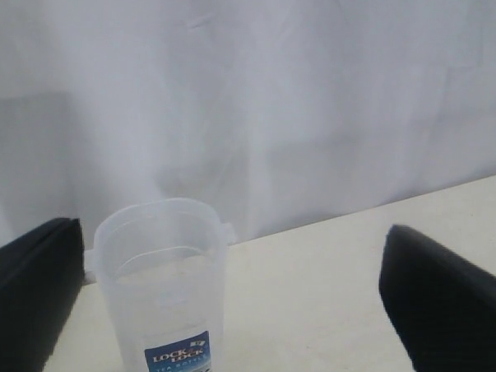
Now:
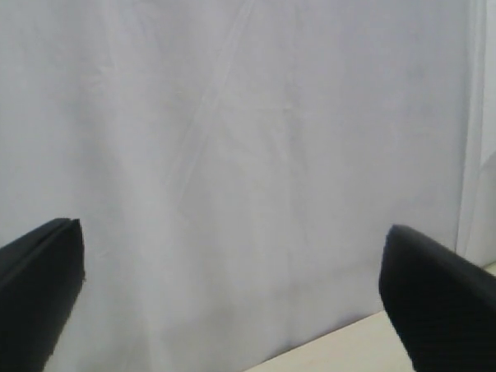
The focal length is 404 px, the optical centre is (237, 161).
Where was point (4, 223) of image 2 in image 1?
out of view
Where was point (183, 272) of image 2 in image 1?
[306, 72]
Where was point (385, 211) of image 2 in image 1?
out of view
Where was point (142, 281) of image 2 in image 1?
[248, 74]
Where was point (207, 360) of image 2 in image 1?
[315, 196]
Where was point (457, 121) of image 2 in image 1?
out of view
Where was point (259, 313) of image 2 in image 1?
[390, 146]
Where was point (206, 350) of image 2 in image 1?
[316, 183]
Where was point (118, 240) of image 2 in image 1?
out of view
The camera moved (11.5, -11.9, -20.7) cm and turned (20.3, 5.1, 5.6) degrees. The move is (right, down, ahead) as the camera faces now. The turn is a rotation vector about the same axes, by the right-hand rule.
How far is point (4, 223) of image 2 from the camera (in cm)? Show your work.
Match in image 1: out of view, so can't triangulate
Depth ≈ 49.9 cm
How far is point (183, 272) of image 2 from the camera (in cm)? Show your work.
Match in image 1: (306, 72)
Lens distortion: small
Without the rotation = (306, 72) rotated by (-20.3, -5.1, -5.6) degrees = (267, 213)
Parallax in x = 267 - 183 = 84 px
Pixels from centre = 267 - 237 = 30 px
Depth = (focal length · move right - pixels from centre · move ahead) / parallax = (404 · 11.5 - 30 · (-20.7)) / 84 = (4646 - (-621)) / 84 = 5267 / 84 = 62.7 cm
